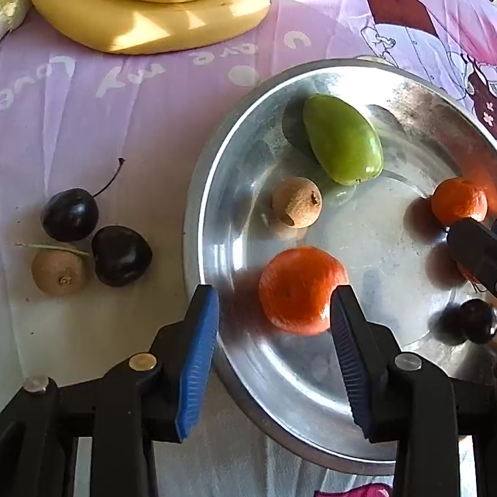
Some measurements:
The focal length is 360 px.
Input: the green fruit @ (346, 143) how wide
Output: 3.6 centimeters
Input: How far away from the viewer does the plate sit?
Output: 20.8 centimeters
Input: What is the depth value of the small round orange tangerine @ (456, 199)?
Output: 19.8 centimeters
